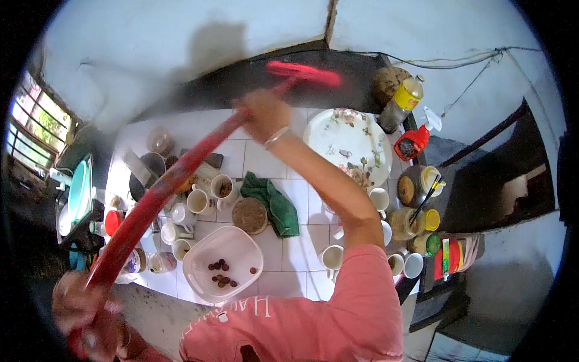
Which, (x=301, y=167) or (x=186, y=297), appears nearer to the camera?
(x=301, y=167)

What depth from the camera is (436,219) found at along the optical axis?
0.443 meters

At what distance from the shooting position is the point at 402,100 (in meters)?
0.496

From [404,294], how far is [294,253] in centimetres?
47.2

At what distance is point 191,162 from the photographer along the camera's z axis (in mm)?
178

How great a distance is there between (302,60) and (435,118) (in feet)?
2.251

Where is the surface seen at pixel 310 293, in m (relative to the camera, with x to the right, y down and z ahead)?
(0.069, 0.355, 0.497)

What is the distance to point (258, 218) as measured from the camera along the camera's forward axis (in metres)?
0.504

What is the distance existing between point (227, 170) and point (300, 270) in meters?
0.403

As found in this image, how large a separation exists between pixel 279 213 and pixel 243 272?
0.715 ft

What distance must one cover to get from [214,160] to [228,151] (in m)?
0.062

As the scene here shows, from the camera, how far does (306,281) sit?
0.511 meters

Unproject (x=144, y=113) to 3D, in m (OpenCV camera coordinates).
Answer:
(-0.636, -0.290, 0.600)

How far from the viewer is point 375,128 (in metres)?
0.671

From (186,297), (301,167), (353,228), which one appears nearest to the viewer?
(353,228)

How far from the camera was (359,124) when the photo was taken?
26.84 inches

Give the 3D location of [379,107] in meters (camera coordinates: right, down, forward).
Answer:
(0.395, -0.309, 0.685)

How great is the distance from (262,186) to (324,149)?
25.2 centimetres

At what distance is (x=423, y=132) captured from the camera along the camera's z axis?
19.44 inches

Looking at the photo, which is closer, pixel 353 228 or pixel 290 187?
pixel 353 228

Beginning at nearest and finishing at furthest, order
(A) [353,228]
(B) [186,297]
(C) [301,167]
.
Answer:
(A) [353,228]
(C) [301,167]
(B) [186,297]

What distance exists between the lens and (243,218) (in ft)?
1.637
